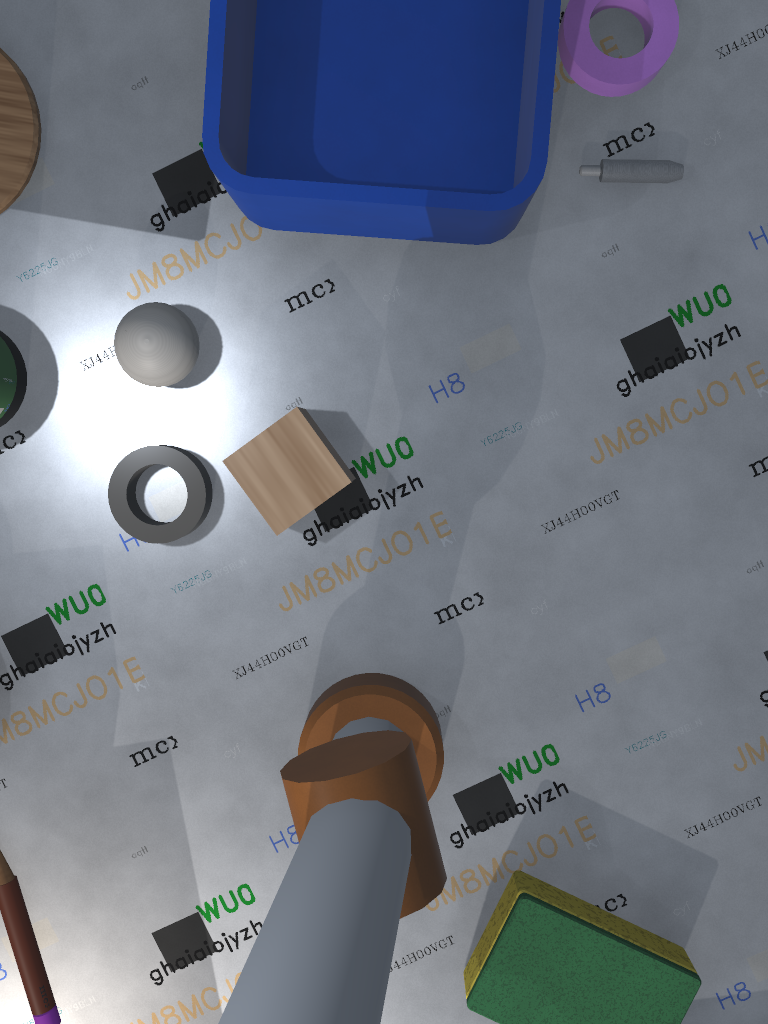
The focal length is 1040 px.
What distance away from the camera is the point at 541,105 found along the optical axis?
1.506 ft

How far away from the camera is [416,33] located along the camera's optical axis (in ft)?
1.75

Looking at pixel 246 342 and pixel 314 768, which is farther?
pixel 246 342

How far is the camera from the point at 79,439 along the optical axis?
55.7 cm

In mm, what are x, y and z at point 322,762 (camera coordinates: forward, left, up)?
(438, 26, -106)

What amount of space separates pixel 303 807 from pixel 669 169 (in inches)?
14.21

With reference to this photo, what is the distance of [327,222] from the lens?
0.52 meters

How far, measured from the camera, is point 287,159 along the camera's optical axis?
1.775 ft

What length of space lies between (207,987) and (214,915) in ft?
0.14

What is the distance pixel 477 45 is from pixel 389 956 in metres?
0.43

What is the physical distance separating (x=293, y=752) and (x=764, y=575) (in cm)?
27.1

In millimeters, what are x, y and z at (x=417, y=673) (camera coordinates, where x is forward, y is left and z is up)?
(563, -18, -88)

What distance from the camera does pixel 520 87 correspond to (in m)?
0.54

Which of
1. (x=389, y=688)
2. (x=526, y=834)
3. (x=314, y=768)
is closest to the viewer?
(x=314, y=768)

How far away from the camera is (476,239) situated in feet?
1.74

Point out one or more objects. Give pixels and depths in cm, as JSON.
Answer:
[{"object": "ball", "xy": [156, 344], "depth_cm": 51.0}]

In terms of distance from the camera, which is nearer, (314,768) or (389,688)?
(314,768)

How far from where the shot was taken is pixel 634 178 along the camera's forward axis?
532 millimetres
